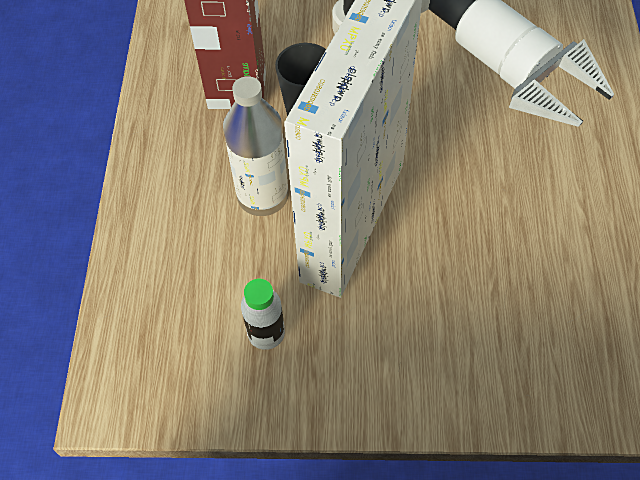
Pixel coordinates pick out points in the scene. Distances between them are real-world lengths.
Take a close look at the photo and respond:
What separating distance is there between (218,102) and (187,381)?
0.386 metres

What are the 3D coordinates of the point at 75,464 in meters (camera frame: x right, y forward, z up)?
(-0.507, 1.655, -0.465)

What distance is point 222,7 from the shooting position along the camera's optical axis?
3.018 feet

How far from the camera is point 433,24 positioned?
3.770 feet

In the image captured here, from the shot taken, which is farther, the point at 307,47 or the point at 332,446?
the point at 307,47

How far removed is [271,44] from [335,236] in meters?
0.432

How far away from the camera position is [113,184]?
3.340 feet

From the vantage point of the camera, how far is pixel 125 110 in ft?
3.543

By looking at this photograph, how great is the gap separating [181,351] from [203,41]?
373 mm

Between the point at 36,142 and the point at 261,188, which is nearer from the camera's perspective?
the point at 261,188

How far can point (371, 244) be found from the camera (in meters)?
0.965

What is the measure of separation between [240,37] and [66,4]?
5.230 ft

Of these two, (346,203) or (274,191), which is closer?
(346,203)

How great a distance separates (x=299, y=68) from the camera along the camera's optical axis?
3.332ft

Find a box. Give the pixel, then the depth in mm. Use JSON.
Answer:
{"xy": [350, 138], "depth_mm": 701}

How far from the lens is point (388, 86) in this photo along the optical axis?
775 mm

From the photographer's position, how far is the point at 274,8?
1172 mm

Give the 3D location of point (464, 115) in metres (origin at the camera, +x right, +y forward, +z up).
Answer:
(0.192, 1.063, 0.166)
